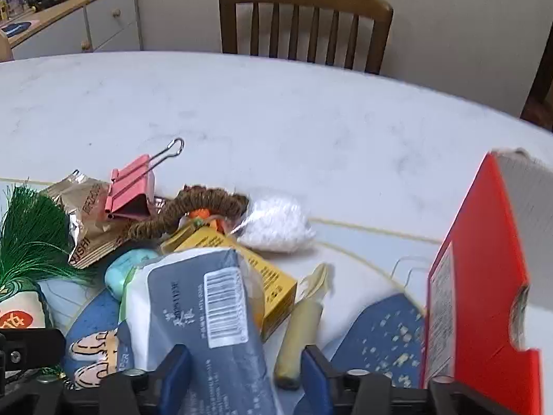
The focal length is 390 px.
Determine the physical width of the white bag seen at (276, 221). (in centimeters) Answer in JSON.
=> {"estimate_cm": 4.7}
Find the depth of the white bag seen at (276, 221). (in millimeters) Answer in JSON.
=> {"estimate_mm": 254}
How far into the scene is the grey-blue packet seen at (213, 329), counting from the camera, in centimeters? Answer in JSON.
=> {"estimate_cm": 15.8}
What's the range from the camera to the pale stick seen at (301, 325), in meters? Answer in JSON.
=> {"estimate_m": 0.209}
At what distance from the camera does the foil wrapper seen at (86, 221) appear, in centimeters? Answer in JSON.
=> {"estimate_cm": 23.5}
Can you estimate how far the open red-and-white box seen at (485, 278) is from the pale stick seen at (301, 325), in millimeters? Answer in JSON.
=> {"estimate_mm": 100}
